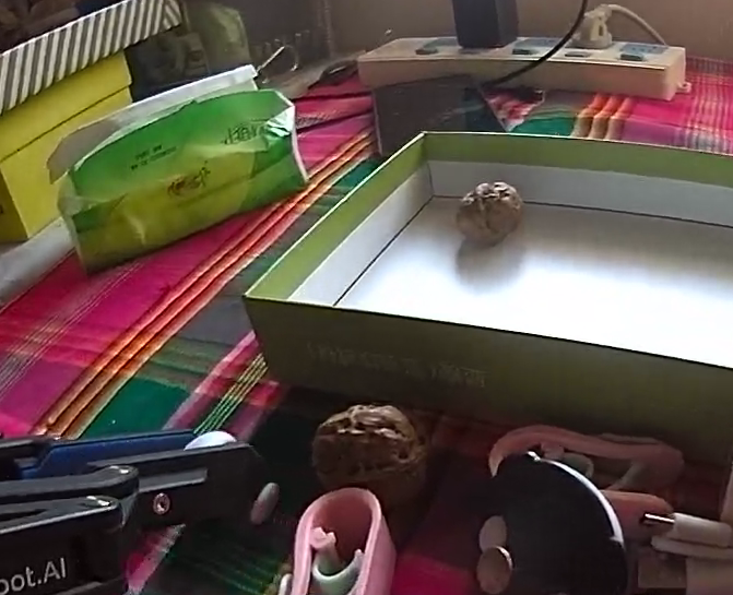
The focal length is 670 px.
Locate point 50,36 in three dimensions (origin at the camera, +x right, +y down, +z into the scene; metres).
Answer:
(-0.213, -0.184, 0.394)

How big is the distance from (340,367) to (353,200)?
0.082m

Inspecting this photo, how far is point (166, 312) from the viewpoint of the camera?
295mm

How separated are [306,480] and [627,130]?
285 millimetres

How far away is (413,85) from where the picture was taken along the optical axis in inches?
19.05

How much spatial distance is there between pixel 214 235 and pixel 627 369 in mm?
247

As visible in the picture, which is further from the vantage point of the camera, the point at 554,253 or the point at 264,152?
the point at 264,152

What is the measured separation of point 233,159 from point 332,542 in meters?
0.241

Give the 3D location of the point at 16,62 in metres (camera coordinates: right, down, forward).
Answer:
(-0.224, -0.160, 0.372)

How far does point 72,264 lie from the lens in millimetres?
372

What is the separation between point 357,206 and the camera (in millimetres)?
269

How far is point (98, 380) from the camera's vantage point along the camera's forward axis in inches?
10.37

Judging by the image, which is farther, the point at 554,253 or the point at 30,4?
the point at 30,4

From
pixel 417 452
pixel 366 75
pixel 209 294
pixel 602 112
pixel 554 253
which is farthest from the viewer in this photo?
pixel 366 75

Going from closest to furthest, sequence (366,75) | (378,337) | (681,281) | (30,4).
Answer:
1. (378,337)
2. (681,281)
3. (366,75)
4. (30,4)

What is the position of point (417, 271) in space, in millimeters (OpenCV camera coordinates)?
(20, -11, 272)

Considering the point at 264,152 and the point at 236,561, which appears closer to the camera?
the point at 236,561

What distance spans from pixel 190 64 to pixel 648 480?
573 mm

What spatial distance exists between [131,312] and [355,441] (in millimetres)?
178

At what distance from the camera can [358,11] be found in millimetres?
676

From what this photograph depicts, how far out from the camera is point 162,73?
62.4 cm

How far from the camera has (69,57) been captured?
414 millimetres

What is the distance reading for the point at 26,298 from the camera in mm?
351
